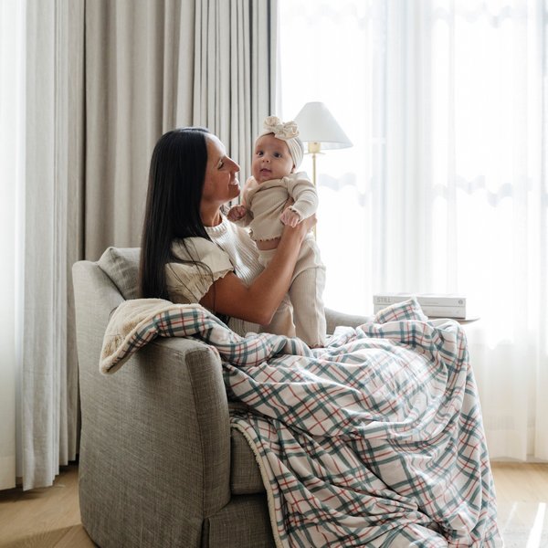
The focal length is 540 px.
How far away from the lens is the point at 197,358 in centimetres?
103

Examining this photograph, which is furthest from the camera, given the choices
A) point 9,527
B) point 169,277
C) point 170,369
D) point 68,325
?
point 68,325

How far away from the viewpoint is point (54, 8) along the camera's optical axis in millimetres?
1968

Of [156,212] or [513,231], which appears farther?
[513,231]

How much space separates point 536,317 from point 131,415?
1.86 metres

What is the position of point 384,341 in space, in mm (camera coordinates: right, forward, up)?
(289, 1423, -176)

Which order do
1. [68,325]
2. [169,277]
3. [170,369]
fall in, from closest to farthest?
[170,369]
[169,277]
[68,325]

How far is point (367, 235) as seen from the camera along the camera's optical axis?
8.13 ft

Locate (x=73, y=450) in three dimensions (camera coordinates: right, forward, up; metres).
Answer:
(-0.80, 2.17, -0.71)

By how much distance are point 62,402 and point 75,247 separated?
2.02ft

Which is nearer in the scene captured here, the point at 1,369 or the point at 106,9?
the point at 1,369

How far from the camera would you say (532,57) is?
7.80ft

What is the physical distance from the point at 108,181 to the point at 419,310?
4.73ft

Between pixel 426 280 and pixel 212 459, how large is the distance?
1.66 m

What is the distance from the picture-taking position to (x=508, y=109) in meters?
2.40

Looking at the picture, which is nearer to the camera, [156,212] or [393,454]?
[393,454]

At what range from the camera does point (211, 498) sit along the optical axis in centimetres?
104

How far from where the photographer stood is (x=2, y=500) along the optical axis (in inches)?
73.1

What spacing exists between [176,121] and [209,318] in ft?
4.49

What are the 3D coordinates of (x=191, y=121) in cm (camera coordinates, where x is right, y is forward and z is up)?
(-36, 234, 66)

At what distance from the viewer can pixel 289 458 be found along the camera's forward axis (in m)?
1.07

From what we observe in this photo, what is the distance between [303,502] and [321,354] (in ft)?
1.22

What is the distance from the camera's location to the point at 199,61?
2.29m
